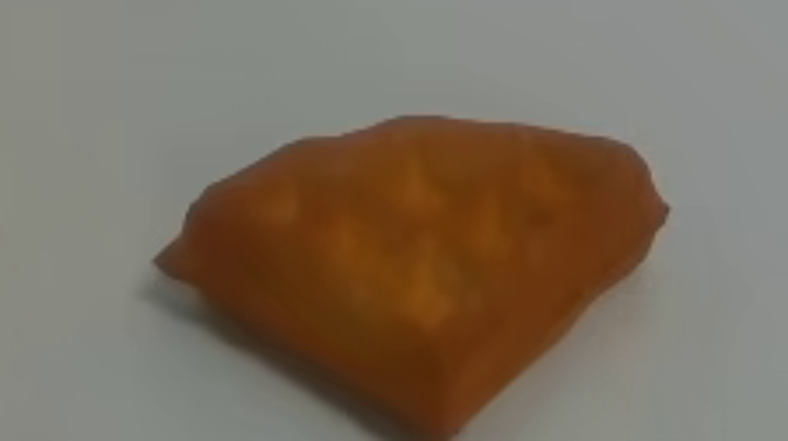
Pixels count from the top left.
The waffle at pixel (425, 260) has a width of 3.2 inches.
